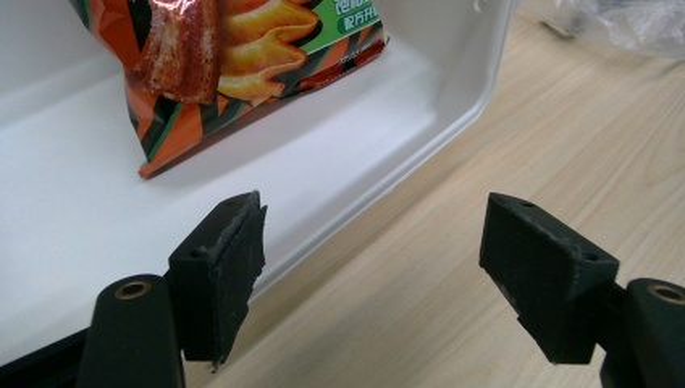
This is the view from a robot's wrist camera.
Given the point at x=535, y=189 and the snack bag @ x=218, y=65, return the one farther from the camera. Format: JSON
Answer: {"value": "point at x=535, y=189"}
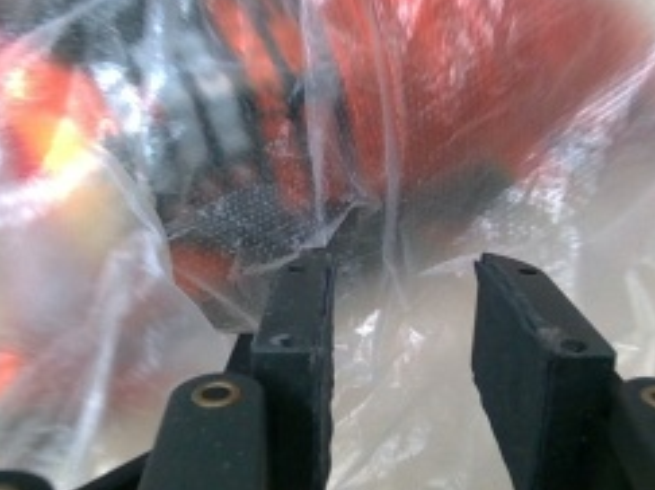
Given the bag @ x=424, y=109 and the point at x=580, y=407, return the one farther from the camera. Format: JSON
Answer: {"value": "bag @ x=424, y=109"}
